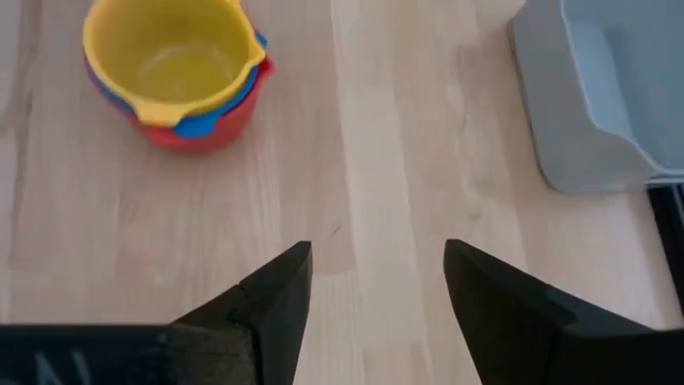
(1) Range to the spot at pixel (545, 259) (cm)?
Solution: That's 27.8cm.
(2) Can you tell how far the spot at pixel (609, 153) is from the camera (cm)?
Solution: 23.7cm.
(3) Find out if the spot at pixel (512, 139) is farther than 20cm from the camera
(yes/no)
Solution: Yes
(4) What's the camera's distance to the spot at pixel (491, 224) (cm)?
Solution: I'd estimate 27.0cm.
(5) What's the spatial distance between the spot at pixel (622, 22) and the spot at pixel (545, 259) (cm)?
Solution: 25.9cm or so.
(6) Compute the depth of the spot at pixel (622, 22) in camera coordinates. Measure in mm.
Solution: The camera is 341mm from the spot at pixel (622, 22).
